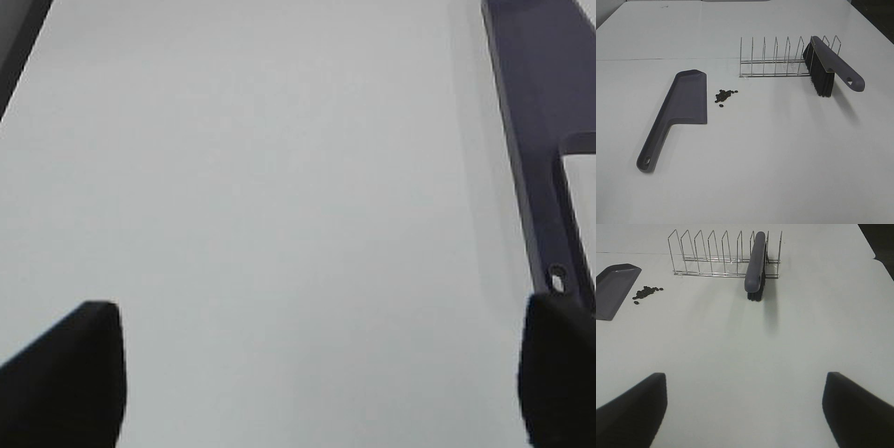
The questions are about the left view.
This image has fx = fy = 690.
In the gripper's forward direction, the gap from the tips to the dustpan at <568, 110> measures 0.382 m.
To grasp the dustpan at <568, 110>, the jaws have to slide right.
